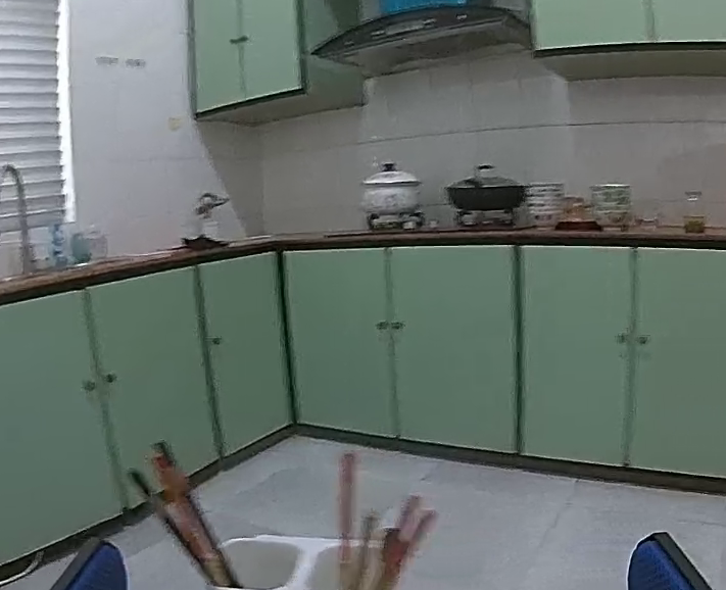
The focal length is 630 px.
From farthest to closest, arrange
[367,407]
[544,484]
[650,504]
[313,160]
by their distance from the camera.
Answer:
[313,160] > [367,407] > [544,484] > [650,504]

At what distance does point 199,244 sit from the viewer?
2.201 meters

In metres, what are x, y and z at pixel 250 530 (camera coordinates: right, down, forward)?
(-0.330, 0.676, 1.709)

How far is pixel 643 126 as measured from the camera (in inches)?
82.93

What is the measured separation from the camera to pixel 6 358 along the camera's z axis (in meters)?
1.438

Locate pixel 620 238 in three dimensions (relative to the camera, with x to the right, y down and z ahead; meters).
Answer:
(0.738, -0.175, 1.702)

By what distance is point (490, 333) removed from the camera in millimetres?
1974

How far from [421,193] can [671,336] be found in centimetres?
128.8

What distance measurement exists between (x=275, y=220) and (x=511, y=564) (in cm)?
210.7

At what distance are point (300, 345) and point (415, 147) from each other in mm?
968

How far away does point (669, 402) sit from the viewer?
1.682 metres

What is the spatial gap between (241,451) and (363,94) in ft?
5.217

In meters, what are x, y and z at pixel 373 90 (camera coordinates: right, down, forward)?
(0.042, -0.914, 2.695)

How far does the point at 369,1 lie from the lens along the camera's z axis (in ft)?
8.609

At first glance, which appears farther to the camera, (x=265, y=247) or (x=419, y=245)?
(x=265, y=247)

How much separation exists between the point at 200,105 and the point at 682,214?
2033 millimetres

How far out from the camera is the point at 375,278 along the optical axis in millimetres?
2178

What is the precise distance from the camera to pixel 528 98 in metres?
2.330

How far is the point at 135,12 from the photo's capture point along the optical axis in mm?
2362

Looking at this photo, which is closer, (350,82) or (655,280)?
(655,280)

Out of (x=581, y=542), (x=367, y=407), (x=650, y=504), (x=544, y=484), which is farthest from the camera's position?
(x=367, y=407)

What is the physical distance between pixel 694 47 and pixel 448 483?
157.6 centimetres

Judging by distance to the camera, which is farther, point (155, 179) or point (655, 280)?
point (155, 179)
